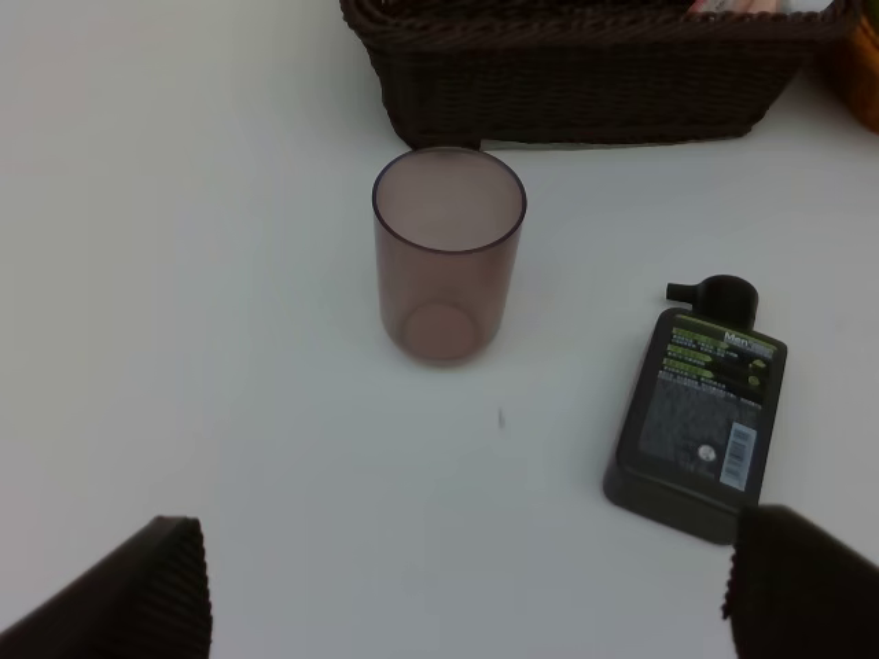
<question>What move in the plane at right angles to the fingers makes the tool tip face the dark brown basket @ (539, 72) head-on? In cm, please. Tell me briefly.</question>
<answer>Approximately 5.1 centimeters to the right and 2.8 centimeters up.</answer>
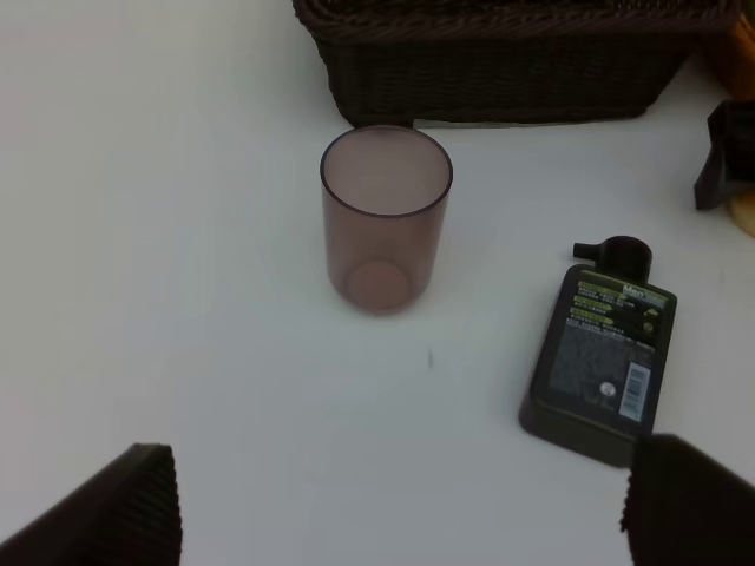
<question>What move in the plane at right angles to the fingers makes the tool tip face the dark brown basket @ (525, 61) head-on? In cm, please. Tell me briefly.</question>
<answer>Approximately 9.2 centimeters to the right and 2.7 centimeters up.</answer>
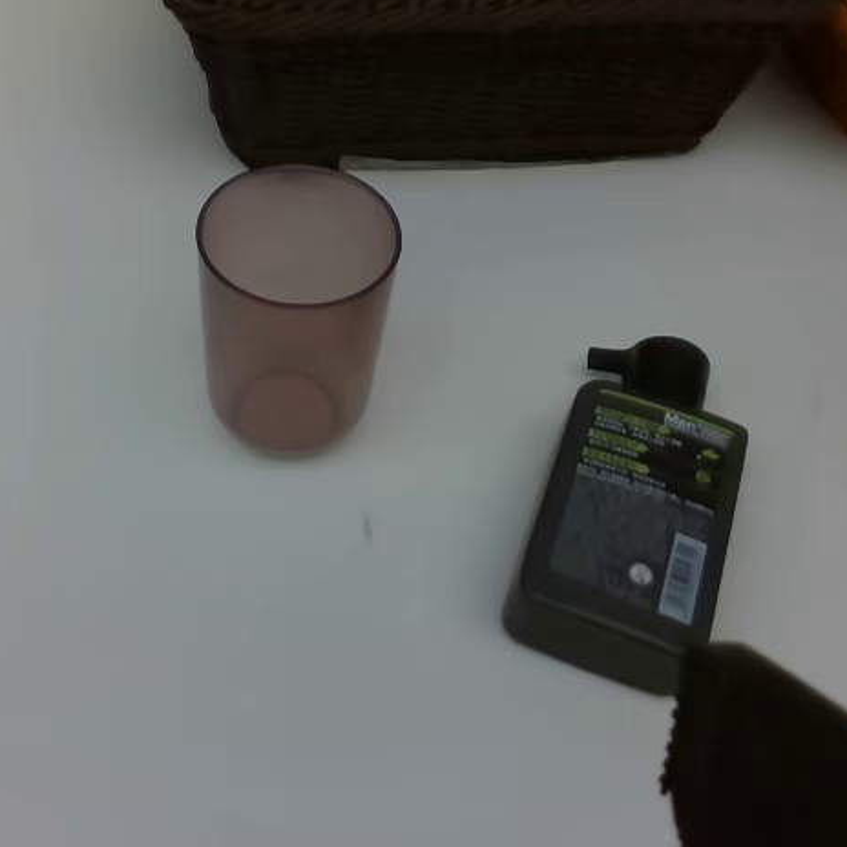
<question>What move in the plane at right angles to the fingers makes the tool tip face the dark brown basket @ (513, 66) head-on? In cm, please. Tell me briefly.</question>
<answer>Approximately 9.2 centimeters to the right and 2.7 centimeters up.</answer>
